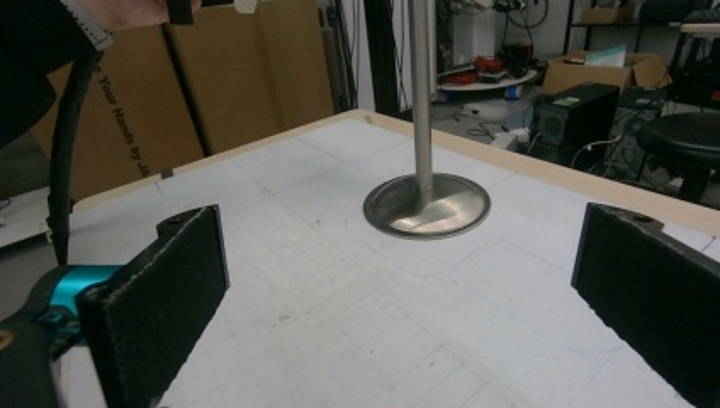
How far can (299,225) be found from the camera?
432 millimetres

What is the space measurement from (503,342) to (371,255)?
14.6 centimetres

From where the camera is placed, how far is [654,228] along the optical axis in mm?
71

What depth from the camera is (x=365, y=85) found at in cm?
156.5

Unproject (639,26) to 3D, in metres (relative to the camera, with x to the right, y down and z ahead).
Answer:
(2.043, -1.293, 2.675)

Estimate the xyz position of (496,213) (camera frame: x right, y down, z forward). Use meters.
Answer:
(0.149, 0.011, 0.400)

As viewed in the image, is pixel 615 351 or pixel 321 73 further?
pixel 321 73

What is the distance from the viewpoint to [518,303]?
0.945 ft

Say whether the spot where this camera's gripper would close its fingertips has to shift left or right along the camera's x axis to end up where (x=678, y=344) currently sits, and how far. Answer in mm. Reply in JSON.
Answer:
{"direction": "right", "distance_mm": 47}

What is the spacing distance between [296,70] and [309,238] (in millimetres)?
1695

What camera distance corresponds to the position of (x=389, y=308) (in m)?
0.300

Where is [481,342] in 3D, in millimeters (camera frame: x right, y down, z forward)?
(87, 99, 262)

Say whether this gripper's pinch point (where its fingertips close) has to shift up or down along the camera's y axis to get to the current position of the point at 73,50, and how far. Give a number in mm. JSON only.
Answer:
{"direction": "up", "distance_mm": 153}

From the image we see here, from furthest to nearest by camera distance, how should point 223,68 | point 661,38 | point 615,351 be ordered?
point 661,38 > point 223,68 > point 615,351

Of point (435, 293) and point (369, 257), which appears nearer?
point (435, 293)

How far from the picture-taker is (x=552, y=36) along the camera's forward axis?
315.5 cm

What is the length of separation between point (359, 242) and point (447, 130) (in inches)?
88.68

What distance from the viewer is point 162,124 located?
1.674m

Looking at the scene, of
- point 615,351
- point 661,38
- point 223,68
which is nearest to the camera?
point 615,351

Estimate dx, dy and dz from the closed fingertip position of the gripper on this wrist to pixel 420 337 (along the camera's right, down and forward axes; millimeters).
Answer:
(36, 92, 160)

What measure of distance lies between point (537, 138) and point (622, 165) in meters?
0.364

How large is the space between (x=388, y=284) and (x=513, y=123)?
2419 mm

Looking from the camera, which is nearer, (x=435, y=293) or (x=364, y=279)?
(x=435, y=293)

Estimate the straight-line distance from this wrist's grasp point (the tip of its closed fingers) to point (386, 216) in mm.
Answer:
301

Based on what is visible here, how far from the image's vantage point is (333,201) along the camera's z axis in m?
0.469

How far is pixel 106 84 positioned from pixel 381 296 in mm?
1700

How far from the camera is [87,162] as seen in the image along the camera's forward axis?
1.561 m
